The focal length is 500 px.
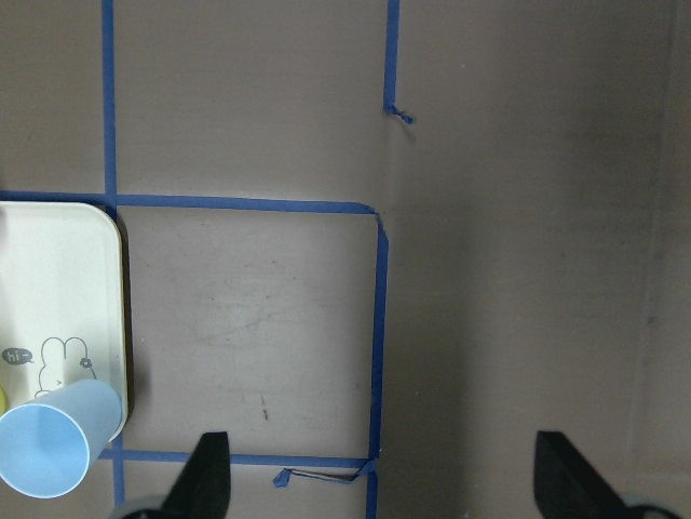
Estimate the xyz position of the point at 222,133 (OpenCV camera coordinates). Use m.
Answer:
(-0.108, -0.110, 0.431)

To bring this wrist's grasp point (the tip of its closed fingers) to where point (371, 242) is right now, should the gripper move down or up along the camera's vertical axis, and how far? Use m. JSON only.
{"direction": "up", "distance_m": 0.074}

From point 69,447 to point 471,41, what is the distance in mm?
496

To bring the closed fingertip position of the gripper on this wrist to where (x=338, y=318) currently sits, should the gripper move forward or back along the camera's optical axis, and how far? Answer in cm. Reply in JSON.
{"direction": "forward", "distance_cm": 29.2}

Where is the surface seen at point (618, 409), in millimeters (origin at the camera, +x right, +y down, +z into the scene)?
(250, 137, 463)

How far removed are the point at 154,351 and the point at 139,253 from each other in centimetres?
9.1

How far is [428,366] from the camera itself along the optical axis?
458 mm

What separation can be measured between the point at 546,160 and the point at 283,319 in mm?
270

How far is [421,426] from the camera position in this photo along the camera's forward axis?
0.466 m

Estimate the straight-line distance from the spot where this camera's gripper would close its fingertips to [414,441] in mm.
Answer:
330

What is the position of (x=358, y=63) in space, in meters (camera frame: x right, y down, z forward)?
(0.009, -0.167, 0.423)

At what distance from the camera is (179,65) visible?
0.424m

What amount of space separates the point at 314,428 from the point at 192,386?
11.9 cm

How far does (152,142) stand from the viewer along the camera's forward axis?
1.419 feet

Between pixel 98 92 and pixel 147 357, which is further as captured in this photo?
pixel 147 357

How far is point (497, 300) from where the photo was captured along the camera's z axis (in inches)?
17.69

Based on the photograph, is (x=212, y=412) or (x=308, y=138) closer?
(x=308, y=138)

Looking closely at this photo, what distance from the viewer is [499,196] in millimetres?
437

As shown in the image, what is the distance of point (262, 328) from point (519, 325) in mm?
232

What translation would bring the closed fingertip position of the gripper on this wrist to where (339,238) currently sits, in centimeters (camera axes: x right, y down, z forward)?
(-2.0, -7.8, 28.2)

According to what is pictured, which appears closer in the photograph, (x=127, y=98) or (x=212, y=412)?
(x=127, y=98)

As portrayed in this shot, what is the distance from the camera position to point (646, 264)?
44.5 cm

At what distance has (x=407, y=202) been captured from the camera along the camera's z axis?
43.8cm

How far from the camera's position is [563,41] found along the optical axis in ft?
1.381

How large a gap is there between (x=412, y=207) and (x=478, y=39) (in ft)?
0.491
